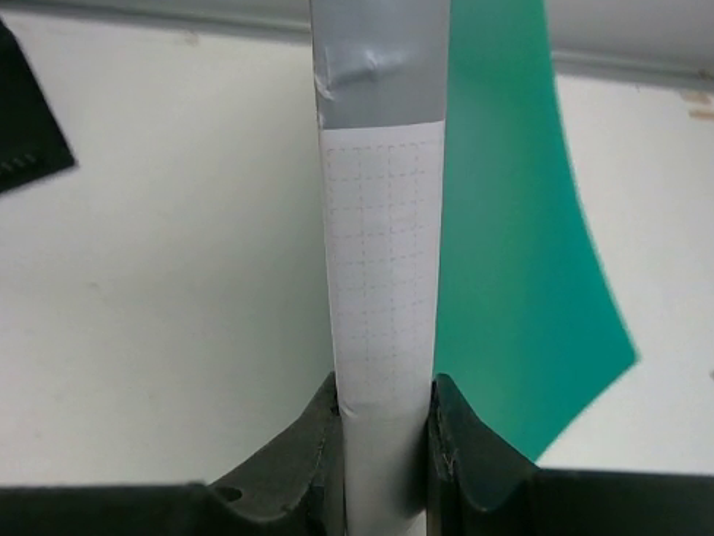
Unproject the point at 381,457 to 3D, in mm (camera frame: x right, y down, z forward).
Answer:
(5, 37, 111)

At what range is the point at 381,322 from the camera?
10.0 centimetres

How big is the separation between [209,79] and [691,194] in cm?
34.6

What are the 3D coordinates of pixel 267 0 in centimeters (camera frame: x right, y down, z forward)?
(-7.3, -22.0, 48.8)

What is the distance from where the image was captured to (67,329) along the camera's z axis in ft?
0.985

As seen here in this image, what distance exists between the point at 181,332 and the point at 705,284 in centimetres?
31.8

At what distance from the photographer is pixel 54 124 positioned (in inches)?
12.77

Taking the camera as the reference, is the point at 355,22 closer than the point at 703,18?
Yes

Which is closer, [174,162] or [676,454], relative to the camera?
[676,454]

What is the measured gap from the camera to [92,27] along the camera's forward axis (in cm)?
42.6

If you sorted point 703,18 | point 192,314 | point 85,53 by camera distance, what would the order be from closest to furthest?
point 192,314 → point 85,53 → point 703,18

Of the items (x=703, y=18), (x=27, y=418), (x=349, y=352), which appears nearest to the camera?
(x=349, y=352)

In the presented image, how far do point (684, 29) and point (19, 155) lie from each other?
1.722ft

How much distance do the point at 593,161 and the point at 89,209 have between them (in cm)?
33.0

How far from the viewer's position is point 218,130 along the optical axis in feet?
1.256

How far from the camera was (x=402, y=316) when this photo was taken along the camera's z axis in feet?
0.331

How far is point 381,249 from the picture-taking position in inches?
3.73

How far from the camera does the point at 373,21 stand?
0.081m

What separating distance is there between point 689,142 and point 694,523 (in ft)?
1.538

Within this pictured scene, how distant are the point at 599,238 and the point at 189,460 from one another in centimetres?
27.7

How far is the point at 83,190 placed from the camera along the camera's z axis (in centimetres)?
34.8

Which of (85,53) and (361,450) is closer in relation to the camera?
(361,450)

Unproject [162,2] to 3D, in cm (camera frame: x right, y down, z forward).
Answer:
(-15.9, -21.8, 49.0)
